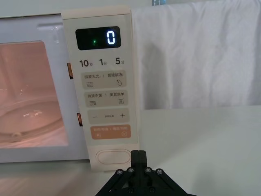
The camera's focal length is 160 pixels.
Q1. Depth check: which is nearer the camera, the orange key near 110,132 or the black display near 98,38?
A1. The black display

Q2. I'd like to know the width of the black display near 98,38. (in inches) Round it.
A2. Around 1 inch

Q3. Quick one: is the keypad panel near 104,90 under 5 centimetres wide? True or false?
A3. False

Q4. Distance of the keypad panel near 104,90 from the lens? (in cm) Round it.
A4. Around 21 centimetres

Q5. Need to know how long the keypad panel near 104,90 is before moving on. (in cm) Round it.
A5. Around 17 centimetres

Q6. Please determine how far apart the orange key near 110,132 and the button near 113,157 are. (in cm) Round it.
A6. Around 5 centimetres

